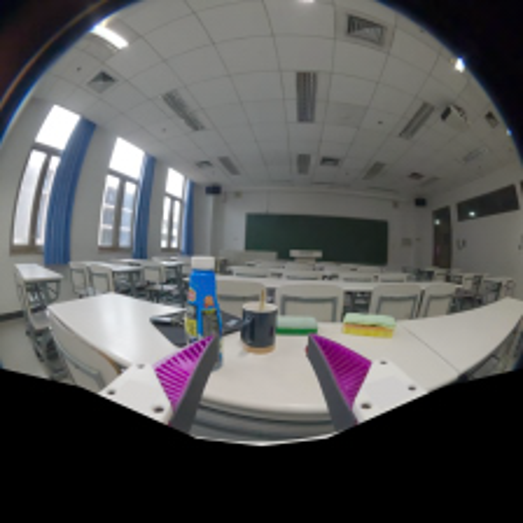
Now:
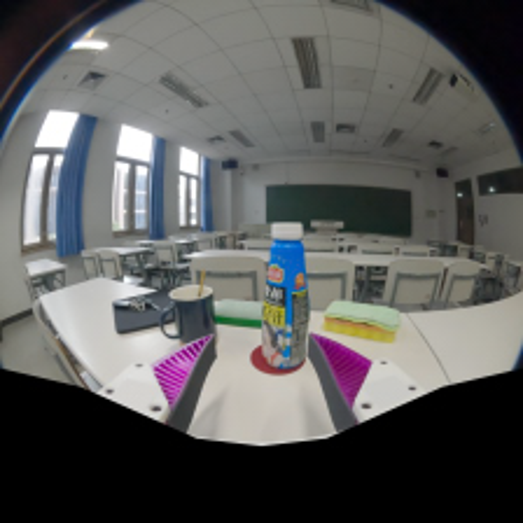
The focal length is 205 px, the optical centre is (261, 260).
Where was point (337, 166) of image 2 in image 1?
[318, 198]
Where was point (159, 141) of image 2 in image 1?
[150, 159]
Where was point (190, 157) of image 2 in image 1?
[176, 179]
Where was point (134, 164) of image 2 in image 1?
[124, 180]
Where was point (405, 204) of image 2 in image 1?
[381, 233]
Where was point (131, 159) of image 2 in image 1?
[122, 175]
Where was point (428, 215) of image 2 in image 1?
[404, 244]
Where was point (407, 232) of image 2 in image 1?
[383, 260]
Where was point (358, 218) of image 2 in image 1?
[337, 249]
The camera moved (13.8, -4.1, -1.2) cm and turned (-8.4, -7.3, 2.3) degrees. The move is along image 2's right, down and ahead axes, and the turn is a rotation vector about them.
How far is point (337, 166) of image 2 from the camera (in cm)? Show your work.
Match in image 1: (318, 198)
Lens distortion: too large to triangulate
Depth ≈ 600.8 cm
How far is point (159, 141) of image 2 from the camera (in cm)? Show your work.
Match in image 1: (150, 159)
Lens distortion: too large to triangulate
Depth ≈ 381.0 cm
